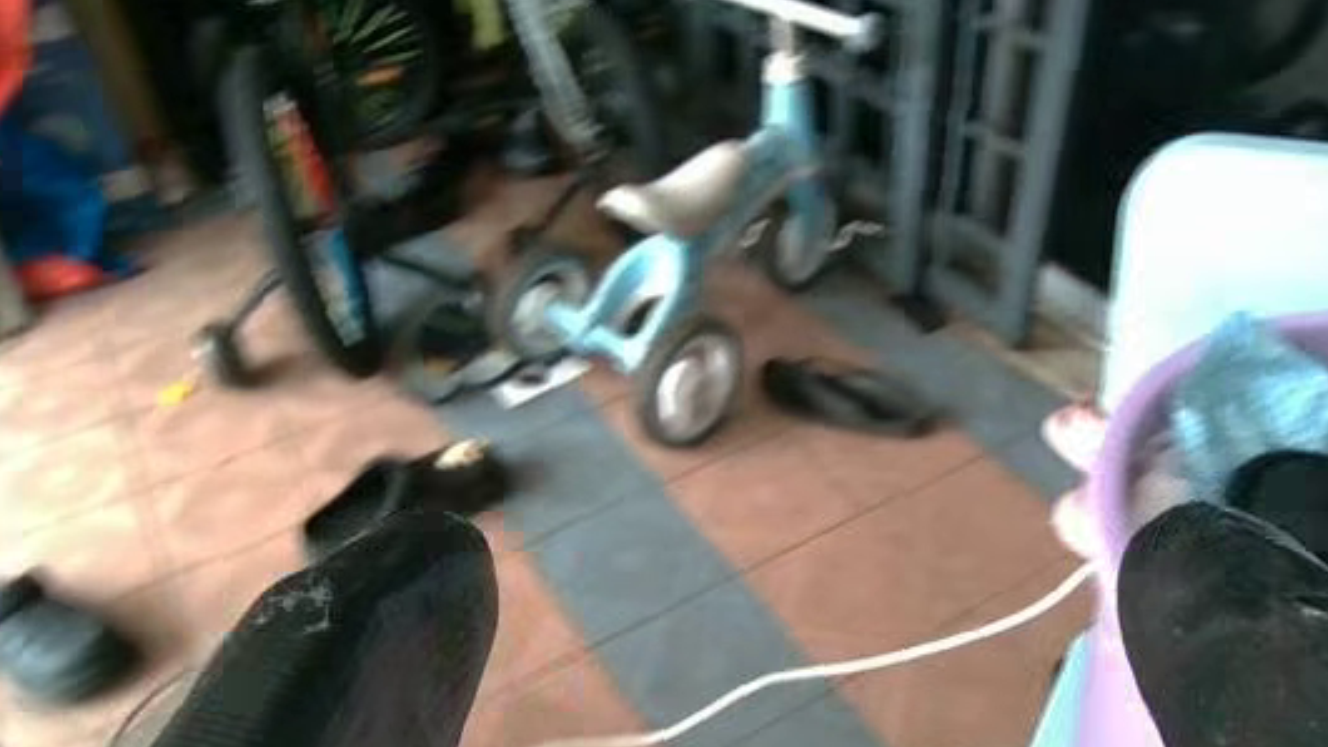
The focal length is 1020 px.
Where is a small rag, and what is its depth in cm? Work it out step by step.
Position in the image: (1259, 397)
Opposite edges: (1172, 432), (1327, 368)
Apparent size = √((1327 − 1172)² + (432 − 368)²) = 168 px
True size ≈ 7.6 cm
Distance = focal length × true size ÷ apparent size = 1020 × 7.6 ÷ 168 = 46.1 cm
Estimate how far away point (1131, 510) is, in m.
0.44
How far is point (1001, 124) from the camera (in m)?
1.25
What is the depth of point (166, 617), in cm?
122.7
